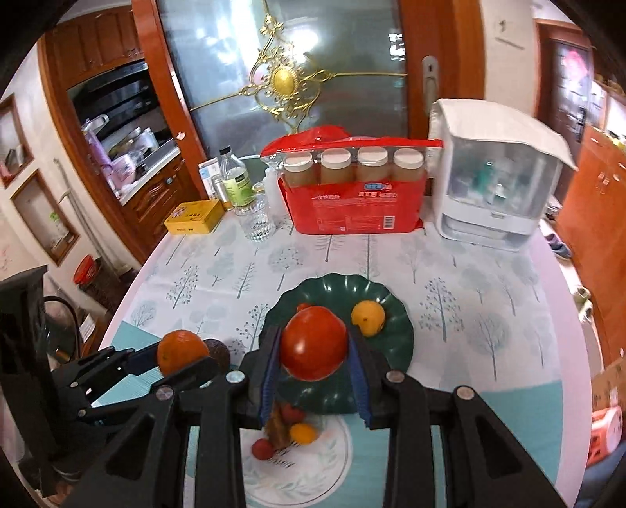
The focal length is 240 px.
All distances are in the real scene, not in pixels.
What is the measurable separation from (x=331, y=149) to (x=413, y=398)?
41.7 cm

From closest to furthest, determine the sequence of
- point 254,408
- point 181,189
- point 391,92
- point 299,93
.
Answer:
point 254,408 → point 391,92 → point 299,93 → point 181,189

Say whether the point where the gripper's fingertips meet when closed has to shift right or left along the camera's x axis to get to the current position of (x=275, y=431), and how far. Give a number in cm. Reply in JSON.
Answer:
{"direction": "left", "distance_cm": 5.4}

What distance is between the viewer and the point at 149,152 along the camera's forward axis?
1.263 m

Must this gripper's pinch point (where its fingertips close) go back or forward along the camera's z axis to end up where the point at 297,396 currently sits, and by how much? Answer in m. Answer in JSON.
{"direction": "forward", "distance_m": 0.180}

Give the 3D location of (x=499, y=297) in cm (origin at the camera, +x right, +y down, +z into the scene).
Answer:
(36.2, 5.6, 36.0)

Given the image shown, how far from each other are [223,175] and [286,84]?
29.6 cm

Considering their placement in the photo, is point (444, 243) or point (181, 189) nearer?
point (444, 243)

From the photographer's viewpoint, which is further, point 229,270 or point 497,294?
point 229,270

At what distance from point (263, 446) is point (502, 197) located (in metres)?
0.587

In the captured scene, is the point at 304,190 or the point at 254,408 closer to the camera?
the point at 254,408

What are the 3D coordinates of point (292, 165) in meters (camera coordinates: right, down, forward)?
(-0.038, -0.187, 0.402)

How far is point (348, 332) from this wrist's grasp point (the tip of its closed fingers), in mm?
21

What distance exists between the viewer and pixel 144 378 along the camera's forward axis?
0.365 metres

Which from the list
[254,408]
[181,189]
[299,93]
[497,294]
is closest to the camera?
[254,408]

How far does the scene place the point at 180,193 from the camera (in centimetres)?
153.9

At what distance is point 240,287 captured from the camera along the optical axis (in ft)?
1.589

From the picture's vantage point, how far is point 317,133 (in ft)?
1.266

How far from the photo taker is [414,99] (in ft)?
1.385

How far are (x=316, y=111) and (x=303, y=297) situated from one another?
0.459m

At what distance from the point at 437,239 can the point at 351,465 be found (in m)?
0.469

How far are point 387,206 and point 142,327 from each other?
2.009ft

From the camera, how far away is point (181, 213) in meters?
0.652

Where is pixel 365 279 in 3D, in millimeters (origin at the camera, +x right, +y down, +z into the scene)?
(91, 18, 415)

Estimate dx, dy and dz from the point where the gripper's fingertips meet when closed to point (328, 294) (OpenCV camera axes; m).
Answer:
(0.024, 0.009, 0.295)

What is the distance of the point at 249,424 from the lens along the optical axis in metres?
0.065

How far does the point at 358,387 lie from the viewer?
0.086m
